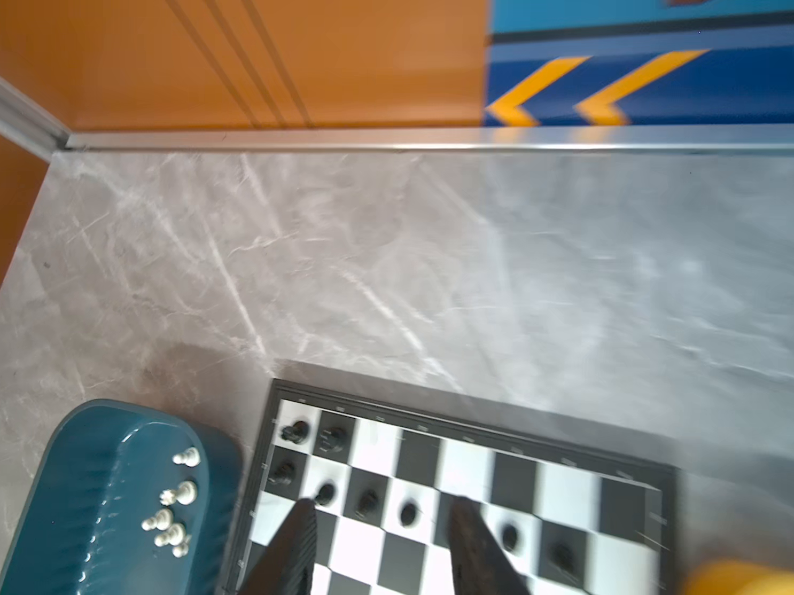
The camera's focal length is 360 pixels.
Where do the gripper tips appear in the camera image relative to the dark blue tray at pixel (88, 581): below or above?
Above

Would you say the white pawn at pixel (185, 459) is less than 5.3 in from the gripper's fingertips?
No

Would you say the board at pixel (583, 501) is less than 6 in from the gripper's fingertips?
No

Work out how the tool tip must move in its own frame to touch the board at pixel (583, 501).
5.6 in to the right, then 5.4 in down, then 4.1 in forward

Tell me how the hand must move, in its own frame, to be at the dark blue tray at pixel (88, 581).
10.6 in to the left, then 10.8 in down, then 5.3 in forward

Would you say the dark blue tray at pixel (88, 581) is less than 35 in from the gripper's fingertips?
Yes

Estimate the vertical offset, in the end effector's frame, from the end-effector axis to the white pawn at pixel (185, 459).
7.0 in down

